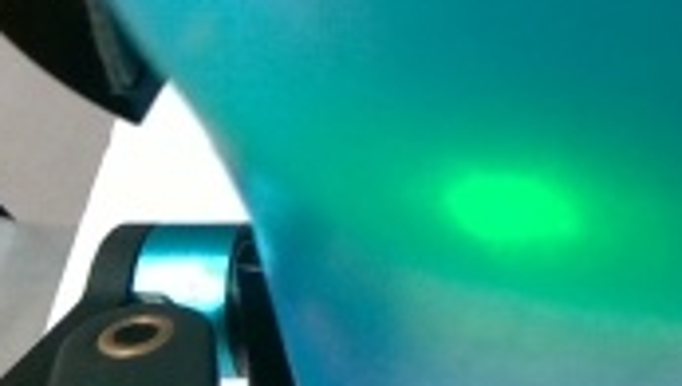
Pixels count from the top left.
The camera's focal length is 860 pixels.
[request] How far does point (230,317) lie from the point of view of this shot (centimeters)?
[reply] 9.1 centimeters
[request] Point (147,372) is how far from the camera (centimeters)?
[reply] 7.0 centimeters
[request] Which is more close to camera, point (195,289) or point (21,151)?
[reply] point (195,289)
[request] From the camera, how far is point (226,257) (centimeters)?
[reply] 9.3 centimeters
